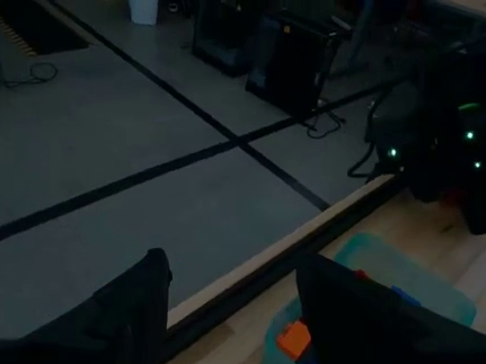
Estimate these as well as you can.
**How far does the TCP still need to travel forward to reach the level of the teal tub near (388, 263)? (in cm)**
24.5cm

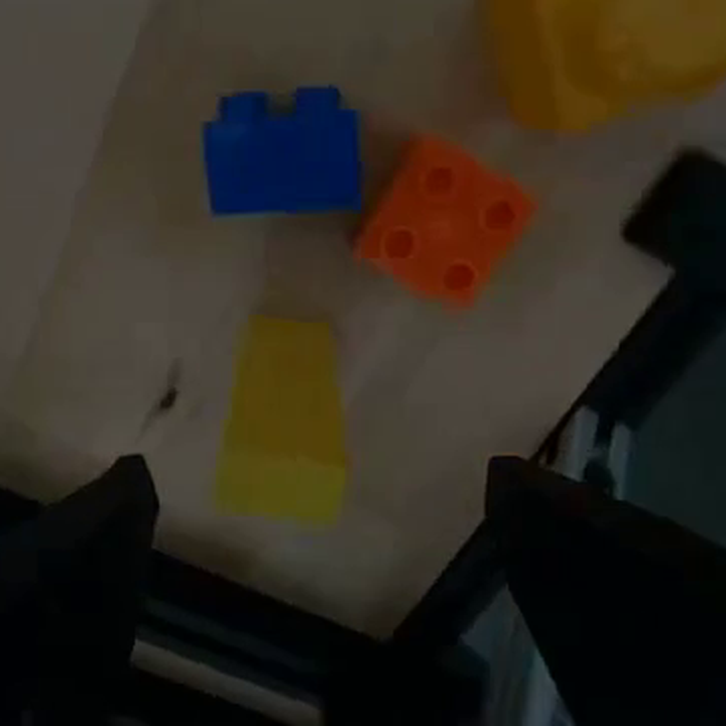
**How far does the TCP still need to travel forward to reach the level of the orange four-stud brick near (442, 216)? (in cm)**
5.3cm

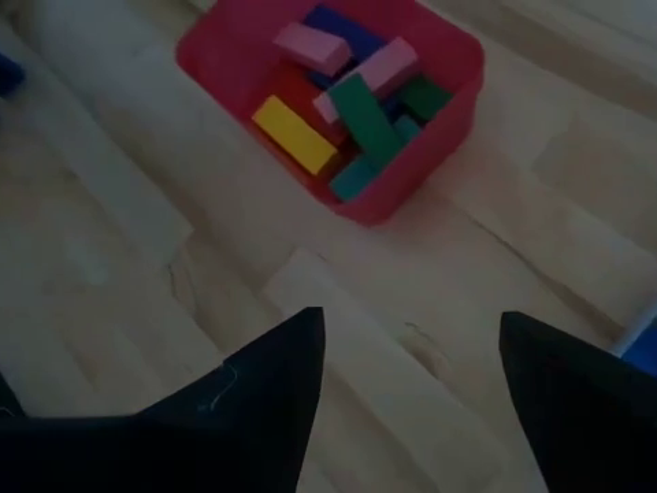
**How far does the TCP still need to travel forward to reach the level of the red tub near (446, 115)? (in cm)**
16.4cm

